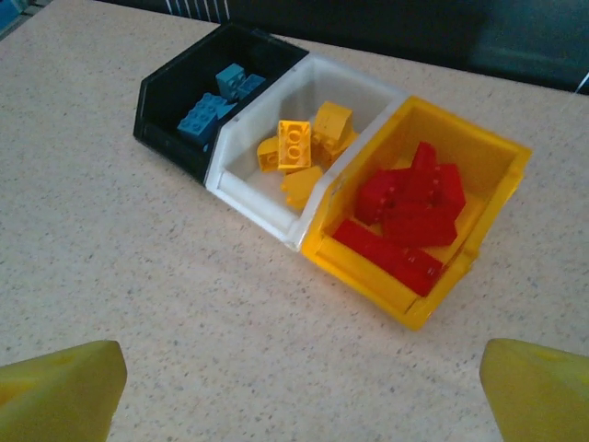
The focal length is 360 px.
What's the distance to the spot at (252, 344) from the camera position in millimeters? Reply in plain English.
It's 315 mm away.
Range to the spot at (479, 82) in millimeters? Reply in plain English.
Around 464 mm.
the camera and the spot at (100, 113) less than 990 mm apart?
Yep.
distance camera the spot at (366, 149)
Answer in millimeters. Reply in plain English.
Approximately 315 mm.
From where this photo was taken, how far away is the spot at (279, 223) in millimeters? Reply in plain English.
Looks like 330 mm.
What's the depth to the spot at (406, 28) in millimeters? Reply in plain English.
Depth: 475 mm.
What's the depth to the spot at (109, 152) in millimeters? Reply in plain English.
440 mm.
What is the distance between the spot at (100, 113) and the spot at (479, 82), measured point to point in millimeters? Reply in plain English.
Around 499 mm.
